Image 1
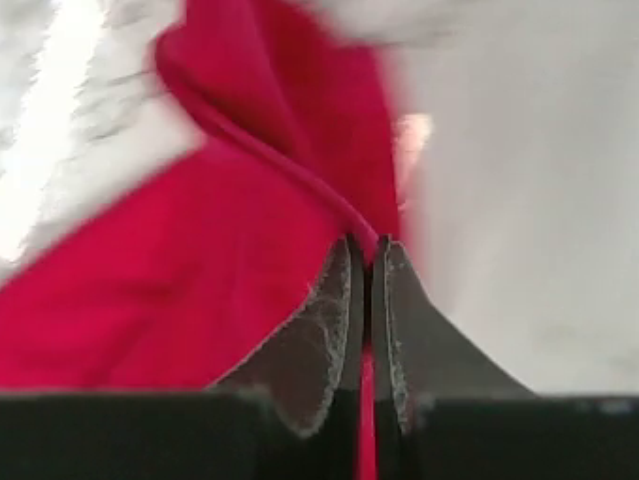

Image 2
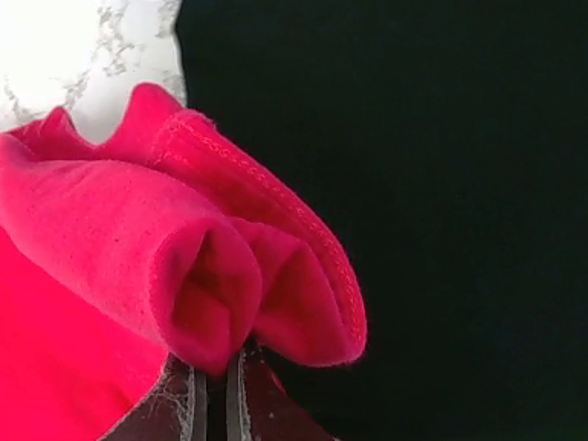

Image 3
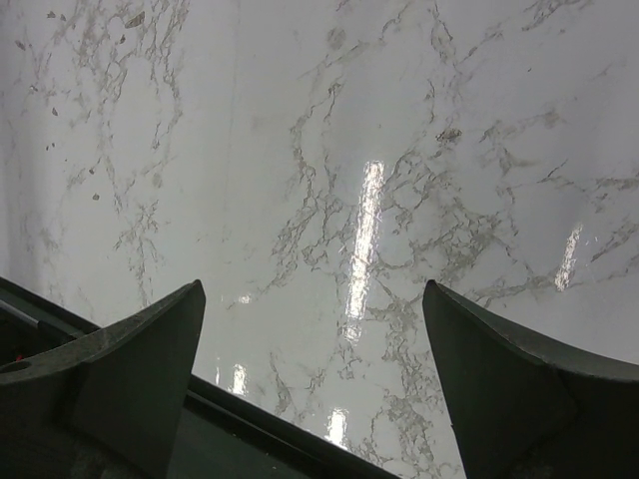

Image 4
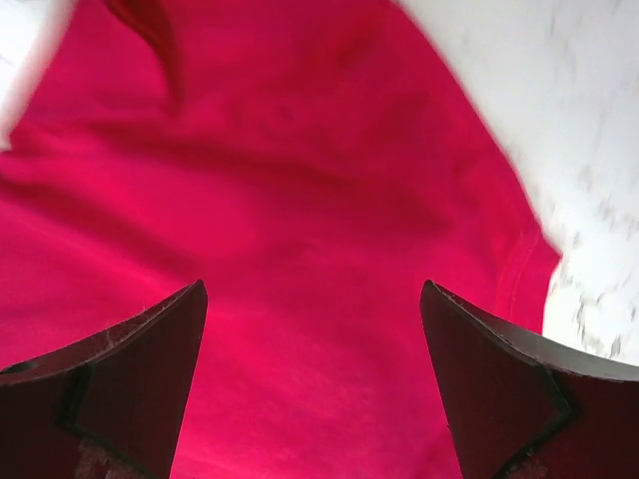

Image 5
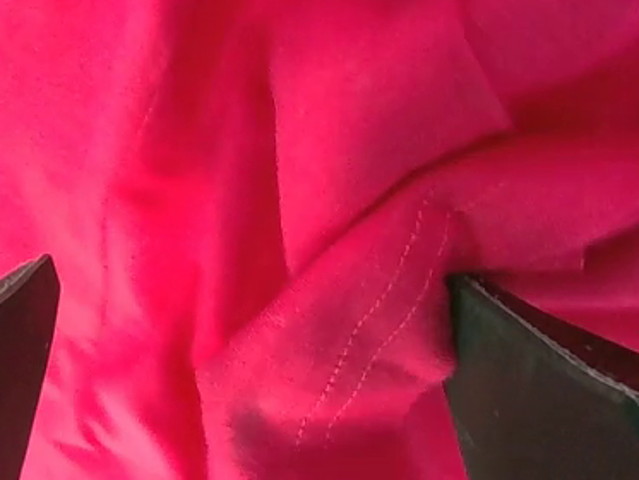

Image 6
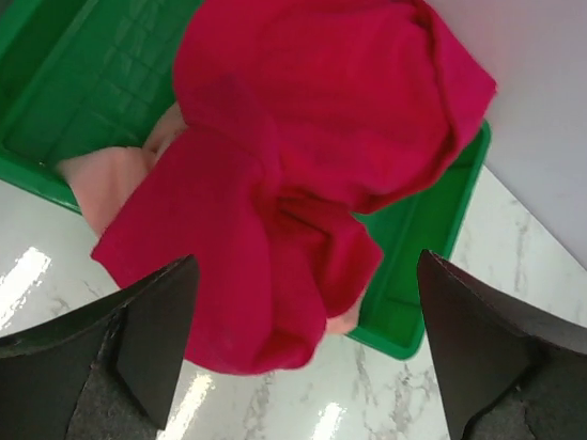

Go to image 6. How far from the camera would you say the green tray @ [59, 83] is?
29.8cm.
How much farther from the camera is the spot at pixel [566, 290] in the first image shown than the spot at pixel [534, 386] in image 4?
18.1cm.
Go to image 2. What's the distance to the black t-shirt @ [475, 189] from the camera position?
29.4cm.
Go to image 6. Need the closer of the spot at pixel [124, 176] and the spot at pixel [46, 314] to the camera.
The spot at pixel [124, 176].
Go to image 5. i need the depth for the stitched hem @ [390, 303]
13.1cm.
